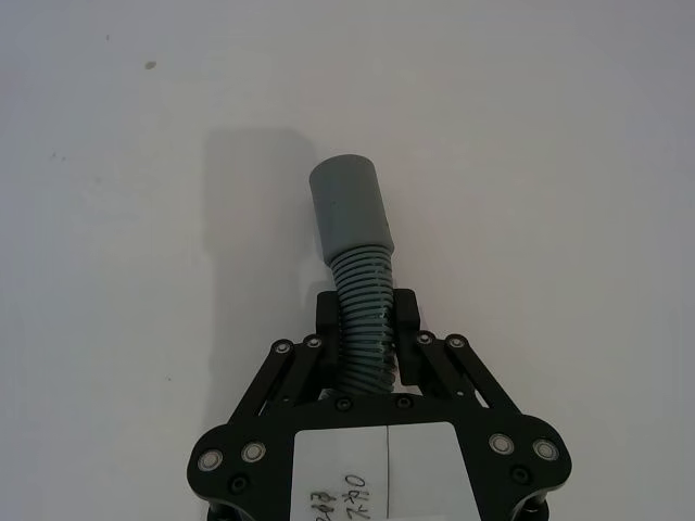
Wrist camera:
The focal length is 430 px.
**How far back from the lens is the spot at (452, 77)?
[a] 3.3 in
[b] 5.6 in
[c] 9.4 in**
c

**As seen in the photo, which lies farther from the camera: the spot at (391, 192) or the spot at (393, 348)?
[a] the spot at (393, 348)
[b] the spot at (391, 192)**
b

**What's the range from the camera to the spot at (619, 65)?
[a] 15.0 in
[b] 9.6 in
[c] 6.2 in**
b

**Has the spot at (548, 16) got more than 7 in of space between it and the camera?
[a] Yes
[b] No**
a

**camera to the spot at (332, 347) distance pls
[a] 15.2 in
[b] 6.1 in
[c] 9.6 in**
b

